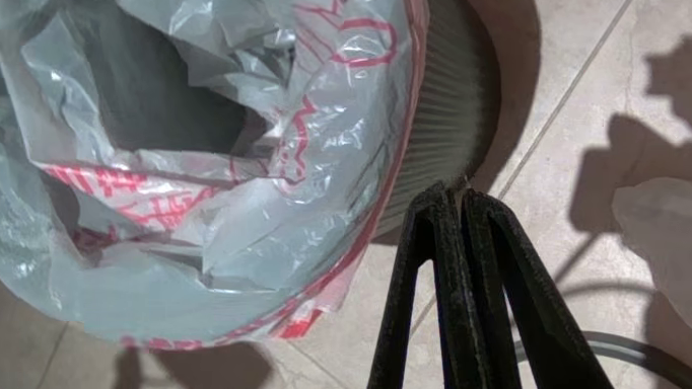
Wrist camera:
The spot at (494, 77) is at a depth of 48 cm.
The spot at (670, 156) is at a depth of 43 cm.
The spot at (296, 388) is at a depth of 58 cm.
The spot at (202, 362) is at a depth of 62 cm.
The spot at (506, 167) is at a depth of 48 cm.
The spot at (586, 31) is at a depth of 45 cm.
